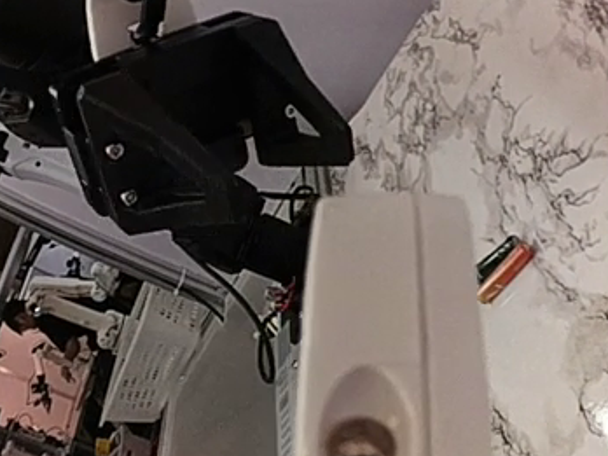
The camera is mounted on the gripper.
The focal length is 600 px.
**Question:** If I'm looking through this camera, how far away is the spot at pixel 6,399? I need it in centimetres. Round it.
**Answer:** It's 338 cm away.

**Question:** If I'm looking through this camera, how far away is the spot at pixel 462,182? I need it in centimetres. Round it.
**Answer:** It's 42 cm away.

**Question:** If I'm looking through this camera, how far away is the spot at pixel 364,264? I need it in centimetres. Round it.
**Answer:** It's 7 cm away.

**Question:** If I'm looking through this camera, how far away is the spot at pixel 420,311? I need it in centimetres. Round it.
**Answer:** It's 7 cm away.

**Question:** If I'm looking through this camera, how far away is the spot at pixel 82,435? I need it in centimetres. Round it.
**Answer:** It's 314 cm away.

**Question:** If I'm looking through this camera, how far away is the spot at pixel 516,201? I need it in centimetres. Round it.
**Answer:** It's 35 cm away.

